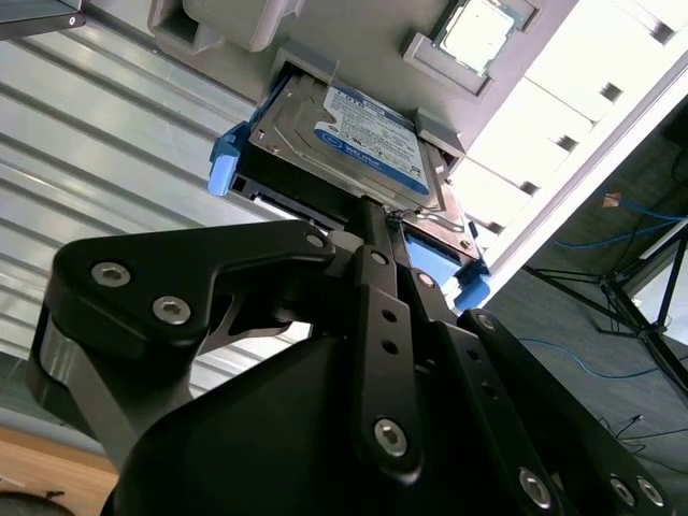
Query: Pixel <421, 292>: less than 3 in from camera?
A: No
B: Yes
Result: A: No
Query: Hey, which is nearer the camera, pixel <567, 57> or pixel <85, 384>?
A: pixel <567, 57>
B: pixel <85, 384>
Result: B: pixel <85, 384>
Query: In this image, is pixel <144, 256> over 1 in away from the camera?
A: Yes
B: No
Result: A: Yes
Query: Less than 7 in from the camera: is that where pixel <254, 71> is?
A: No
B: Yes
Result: A: No
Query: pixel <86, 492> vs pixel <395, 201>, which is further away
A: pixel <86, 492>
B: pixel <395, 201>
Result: A: pixel <86, 492>
